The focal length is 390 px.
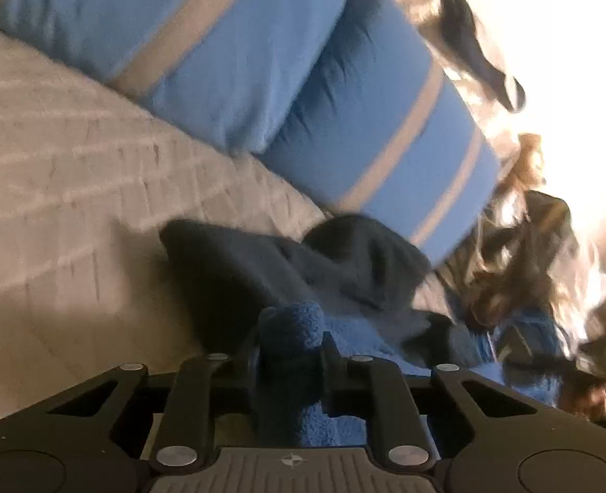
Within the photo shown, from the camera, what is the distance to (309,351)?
0.12 meters

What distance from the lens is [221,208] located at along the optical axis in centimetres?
37.9

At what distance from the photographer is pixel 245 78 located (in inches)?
16.00

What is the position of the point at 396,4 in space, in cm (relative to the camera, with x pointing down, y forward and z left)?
(-36.8, 50.4, -14.5)

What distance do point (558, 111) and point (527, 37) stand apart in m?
0.39

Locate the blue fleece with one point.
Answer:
(293, 325)

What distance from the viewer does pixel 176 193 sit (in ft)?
1.10

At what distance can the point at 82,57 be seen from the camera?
0.30m

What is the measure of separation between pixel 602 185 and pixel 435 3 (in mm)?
1724

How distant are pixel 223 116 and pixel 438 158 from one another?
1.368 ft

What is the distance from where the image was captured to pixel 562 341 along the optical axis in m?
0.81

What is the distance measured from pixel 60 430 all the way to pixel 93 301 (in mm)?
150

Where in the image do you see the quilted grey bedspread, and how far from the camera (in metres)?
[30, 215], 0.191 metres

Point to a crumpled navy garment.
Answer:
(293, 268)

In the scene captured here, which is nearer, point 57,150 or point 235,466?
point 235,466

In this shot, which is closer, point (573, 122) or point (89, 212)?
point (89, 212)

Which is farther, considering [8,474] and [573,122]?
[573,122]

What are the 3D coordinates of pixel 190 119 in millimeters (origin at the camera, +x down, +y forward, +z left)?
(-142, 411, 125)

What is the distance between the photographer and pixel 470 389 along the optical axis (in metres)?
0.09

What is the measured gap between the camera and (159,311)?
22.8cm
